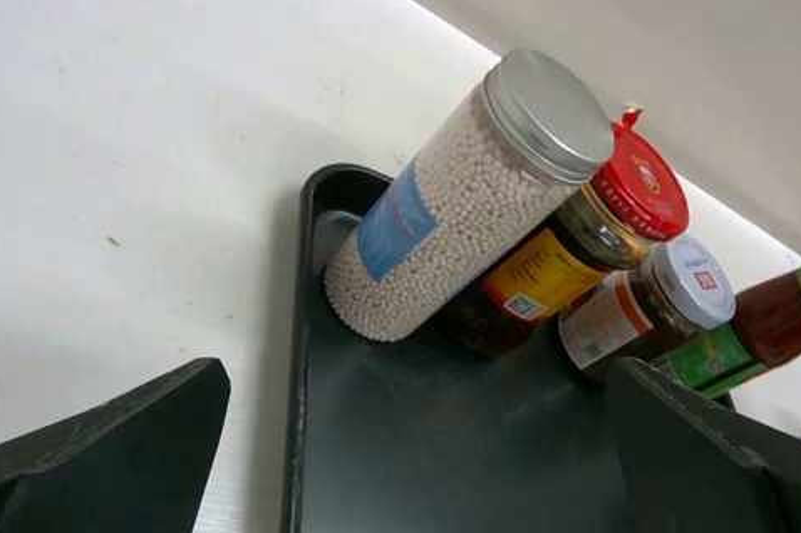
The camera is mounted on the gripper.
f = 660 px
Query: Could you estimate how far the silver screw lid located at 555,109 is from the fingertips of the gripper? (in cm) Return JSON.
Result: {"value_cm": 14.0}
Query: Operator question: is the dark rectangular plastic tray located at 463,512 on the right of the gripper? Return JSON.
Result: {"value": true}
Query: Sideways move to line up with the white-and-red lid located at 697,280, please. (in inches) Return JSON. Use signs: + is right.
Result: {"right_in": 6.1}
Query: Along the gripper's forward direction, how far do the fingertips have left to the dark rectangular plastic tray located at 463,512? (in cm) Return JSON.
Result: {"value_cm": 4.0}
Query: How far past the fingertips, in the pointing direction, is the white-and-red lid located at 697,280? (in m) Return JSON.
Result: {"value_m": 0.165}
